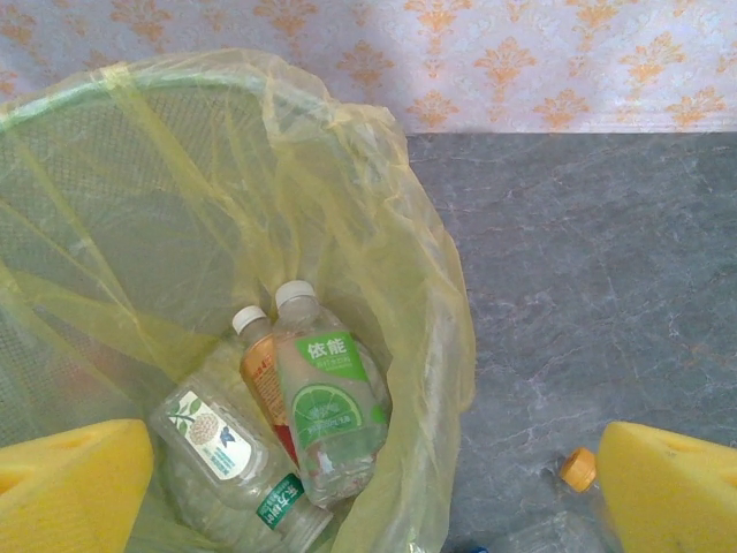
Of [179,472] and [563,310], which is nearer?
[179,472]

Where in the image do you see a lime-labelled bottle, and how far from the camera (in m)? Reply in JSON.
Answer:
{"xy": [329, 407], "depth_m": 0.279}

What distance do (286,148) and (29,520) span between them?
0.530ft

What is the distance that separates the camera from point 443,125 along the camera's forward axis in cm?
53.4

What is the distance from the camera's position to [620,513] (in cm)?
8.7

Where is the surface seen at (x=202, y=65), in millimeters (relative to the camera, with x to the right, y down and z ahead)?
(-79, -96, 207)

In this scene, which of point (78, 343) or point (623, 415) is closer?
point (78, 343)

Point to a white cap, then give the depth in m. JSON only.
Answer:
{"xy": [248, 318], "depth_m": 0.403}

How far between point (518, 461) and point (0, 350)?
1.233 feet

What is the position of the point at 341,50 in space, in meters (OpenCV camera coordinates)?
(-0.032, -0.225, 0.453)

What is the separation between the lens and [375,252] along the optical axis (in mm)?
195

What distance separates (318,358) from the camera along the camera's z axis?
0.987 feet

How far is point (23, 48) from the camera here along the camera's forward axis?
1.557 feet

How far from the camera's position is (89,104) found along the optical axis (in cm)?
21.6

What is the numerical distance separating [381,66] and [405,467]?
1.426 feet

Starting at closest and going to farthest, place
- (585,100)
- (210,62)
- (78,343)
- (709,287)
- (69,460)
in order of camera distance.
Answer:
(69,460), (210,62), (78,343), (709,287), (585,100)

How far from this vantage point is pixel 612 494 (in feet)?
0.294

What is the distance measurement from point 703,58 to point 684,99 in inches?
1.98

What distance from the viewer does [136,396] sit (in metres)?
0.360
